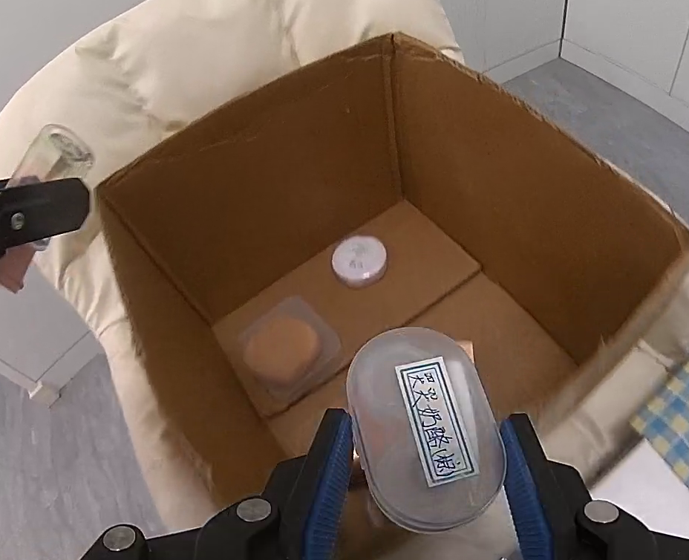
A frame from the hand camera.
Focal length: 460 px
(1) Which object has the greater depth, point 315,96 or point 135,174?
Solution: Measured from the camera, the farther of point 315,96 and point 135,174 is point 315,96.
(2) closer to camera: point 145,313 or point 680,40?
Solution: Depth-wise, of point 145,313 and point 680,40, the nearer is point 145,313.
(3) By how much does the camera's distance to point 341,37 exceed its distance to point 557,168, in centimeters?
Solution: Taking point 557,168 as the reference, point 341,37 is farther away by 16.1 cm.
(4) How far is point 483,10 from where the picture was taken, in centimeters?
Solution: The range from the camera to point 483,10 is 104.3 cm.
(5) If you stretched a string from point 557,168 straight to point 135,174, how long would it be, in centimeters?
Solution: Point 135,174 lies at a distance from point 557,168 of about 30.0 cm.
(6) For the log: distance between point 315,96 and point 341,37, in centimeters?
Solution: Point 315,96 and point 341,37 are 12.7 cm apart.
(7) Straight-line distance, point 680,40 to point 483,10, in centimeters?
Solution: The estimated distance from point 483,10 to point 680,40 is 56.8 cm.
